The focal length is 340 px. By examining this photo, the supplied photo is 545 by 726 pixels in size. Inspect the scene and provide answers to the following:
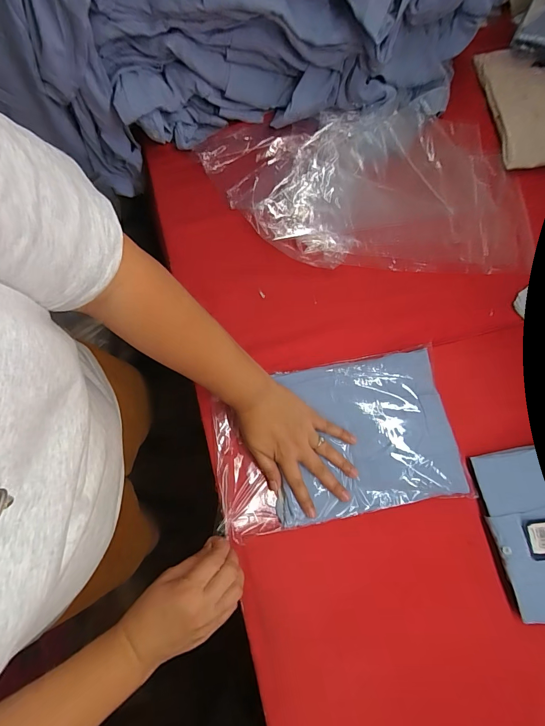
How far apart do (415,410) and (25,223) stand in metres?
0.463

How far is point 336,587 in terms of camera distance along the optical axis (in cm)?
53.6

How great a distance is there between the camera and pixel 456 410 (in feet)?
1.689

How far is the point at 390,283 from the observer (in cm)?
56.0

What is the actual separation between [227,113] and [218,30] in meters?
0.114

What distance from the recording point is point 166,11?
43.8 cm

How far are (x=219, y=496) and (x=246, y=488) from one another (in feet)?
0.122

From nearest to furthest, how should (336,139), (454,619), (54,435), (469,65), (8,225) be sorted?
(8,225) → (54,435) → (454,619) → (336,139) → (469,65)

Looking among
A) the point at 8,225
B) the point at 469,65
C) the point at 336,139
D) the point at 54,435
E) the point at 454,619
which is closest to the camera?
the point at 8,225

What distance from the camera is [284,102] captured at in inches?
23.12

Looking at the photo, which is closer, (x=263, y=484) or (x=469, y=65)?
(x=263, y=484)

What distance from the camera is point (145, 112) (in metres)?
0.524

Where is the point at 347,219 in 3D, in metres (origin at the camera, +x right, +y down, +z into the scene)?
(0.123, -0.234, 0.560)

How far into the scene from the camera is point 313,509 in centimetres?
46.2

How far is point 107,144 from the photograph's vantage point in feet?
1.877

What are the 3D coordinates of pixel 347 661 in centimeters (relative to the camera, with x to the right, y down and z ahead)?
(10.8, 42.9, 49.2)

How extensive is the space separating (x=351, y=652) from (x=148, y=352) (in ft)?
1.685

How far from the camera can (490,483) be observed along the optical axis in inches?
18.76

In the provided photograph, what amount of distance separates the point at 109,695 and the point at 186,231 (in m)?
0.592

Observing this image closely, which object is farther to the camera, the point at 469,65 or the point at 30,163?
the point at 469,65

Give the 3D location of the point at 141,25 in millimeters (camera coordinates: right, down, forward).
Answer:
(-173, -446, 453)

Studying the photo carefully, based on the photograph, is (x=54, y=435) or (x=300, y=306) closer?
(x=54, y=435)

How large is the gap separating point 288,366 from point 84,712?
425mm
